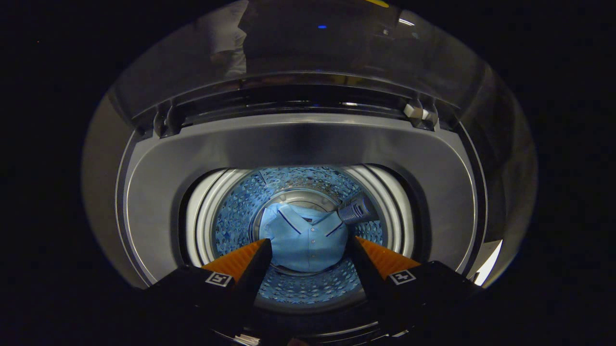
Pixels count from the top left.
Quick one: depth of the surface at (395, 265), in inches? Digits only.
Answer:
3.4
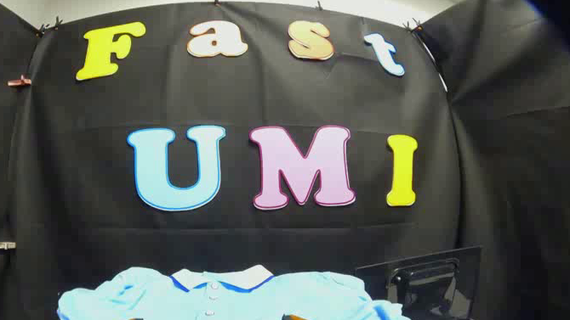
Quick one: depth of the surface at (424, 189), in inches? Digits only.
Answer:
41.4
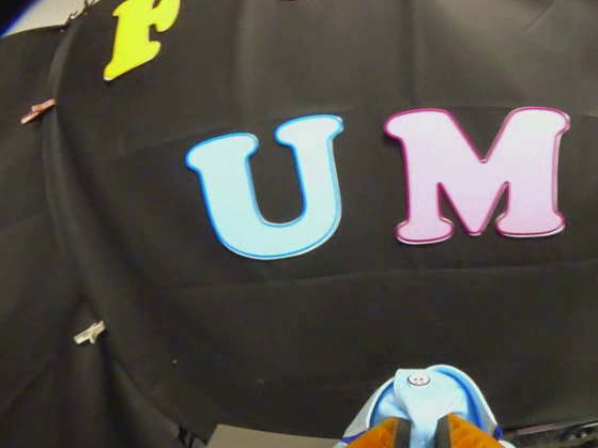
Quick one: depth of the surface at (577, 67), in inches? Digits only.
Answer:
18.2
